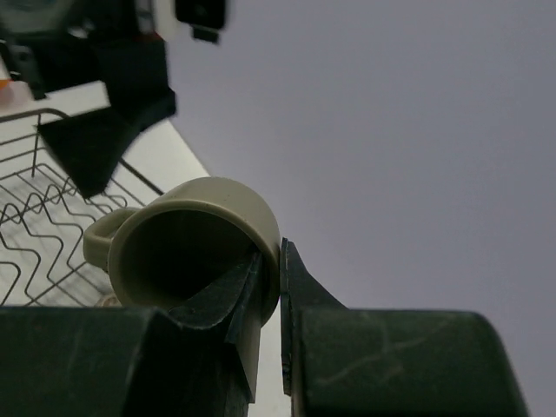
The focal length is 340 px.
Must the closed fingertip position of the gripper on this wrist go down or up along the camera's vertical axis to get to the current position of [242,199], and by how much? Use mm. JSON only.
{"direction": "up", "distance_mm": 22}

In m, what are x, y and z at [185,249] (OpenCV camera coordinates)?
(-0.050, 0.022, 0.173)

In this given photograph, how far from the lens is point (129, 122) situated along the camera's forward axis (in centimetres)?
24.0

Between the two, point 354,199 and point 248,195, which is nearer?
point 248,195

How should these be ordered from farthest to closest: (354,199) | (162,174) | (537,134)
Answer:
(162,174)
(354,199)
(537,134)

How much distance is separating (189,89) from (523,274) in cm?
71.0

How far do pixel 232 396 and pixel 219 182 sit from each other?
0.309 ft

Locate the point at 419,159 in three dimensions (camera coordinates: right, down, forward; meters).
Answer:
(0.202, -0.072, 0.520)

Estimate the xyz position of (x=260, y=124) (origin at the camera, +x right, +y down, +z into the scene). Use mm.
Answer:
(-50, -161, 671)

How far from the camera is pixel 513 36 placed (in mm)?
423

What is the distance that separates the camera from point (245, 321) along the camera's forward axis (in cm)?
7.2

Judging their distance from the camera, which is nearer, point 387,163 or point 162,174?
point 387,163

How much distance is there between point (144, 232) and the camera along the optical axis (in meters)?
0.143

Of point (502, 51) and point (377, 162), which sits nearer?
point (502, 51)

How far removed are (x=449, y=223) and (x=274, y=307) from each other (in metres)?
0.503

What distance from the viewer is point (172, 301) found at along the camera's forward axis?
152 mm

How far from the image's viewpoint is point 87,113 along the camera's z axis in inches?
9.32

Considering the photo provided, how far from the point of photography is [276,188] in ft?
2.238

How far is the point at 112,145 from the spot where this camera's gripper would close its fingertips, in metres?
0.143

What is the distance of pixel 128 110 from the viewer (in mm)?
247

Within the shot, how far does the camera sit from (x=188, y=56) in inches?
29.13

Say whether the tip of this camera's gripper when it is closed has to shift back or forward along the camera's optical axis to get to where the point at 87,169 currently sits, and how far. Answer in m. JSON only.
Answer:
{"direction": "forward", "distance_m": 0.058}

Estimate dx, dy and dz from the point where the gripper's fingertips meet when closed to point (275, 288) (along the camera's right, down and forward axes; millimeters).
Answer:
(3, 3, -57)

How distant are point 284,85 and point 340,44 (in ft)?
0.407

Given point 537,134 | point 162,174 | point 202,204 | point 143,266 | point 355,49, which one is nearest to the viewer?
point 202,204

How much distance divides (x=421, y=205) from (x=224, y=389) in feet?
1.707

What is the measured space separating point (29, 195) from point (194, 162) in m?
0.349
